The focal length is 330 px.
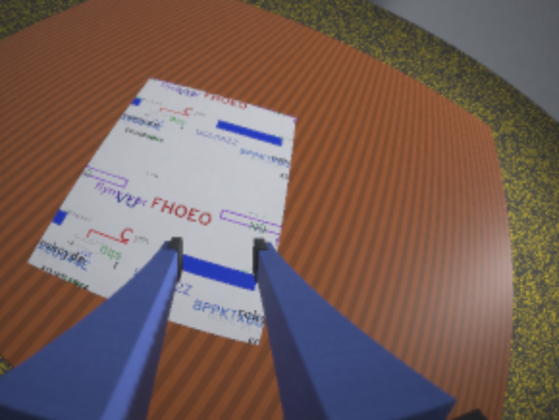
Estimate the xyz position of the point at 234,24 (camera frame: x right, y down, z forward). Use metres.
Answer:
(-0.078, -0.359, 0.560)

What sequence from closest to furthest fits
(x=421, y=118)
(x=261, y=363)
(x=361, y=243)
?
1. (x=261, y=363)
2. (x=361, y=243)
3. (x=421, y=118)

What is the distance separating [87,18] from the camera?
455 mm

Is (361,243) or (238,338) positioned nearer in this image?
(238,338)

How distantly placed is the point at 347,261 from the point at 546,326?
77.53 inches

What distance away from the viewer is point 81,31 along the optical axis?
42.6 centimetres

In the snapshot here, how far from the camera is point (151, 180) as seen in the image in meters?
0.311

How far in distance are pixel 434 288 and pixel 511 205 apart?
213.5 cm

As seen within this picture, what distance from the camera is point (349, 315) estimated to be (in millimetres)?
296

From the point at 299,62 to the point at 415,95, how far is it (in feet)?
0.813

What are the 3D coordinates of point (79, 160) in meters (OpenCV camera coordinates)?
(-0.207, -0.047, 0.295)

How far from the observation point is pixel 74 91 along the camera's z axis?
0.346 m

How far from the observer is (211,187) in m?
0.329

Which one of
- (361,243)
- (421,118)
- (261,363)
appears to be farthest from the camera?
(421,118)

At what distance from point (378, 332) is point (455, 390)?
0.118 metres

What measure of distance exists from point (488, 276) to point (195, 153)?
16.00 inches

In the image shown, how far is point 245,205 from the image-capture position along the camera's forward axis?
0.330m

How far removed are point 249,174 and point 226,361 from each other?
7.71 inches

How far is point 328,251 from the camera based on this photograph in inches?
12.96

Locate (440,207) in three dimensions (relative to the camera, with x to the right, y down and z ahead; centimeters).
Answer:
(22.3, 0.3, 42.1)

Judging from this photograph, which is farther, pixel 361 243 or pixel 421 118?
pixel 421 118

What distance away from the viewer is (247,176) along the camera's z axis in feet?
1.155
